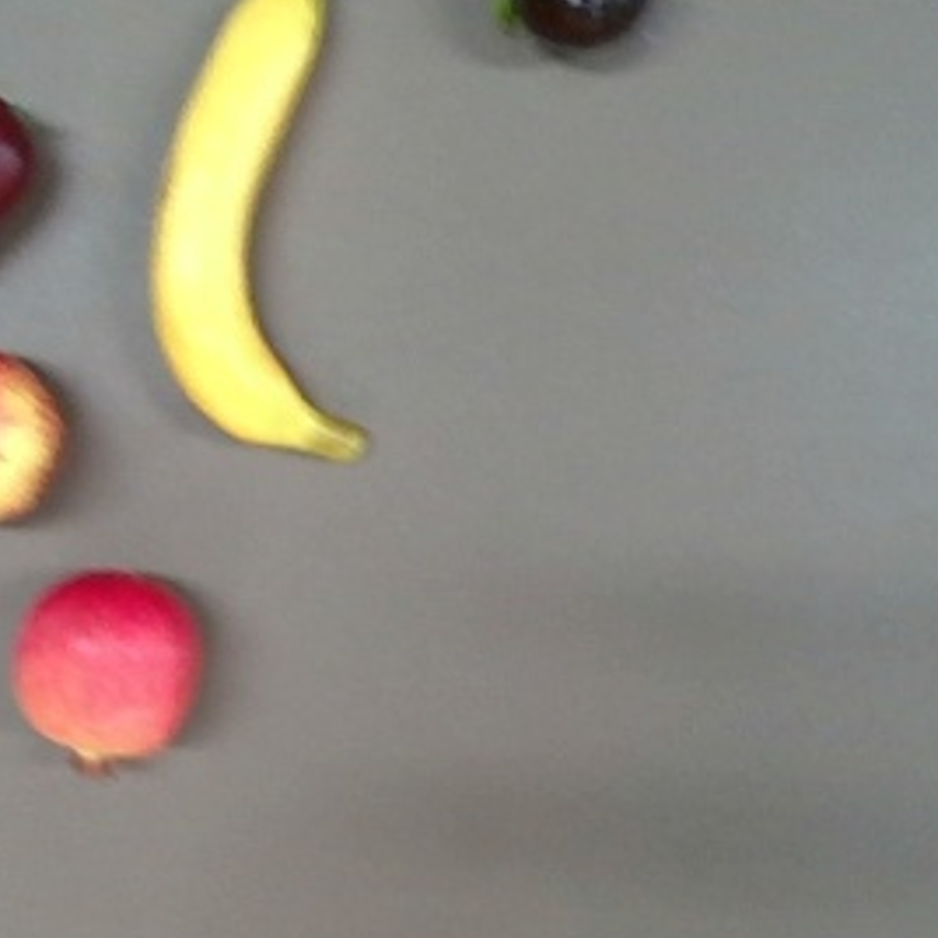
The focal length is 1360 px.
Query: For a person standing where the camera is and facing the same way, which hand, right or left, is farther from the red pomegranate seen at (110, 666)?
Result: right
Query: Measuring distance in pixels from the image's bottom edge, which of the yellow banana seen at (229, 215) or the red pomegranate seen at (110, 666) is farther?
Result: the yellow banana
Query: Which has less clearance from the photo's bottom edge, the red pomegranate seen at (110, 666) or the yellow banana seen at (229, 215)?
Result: the red pomegranate
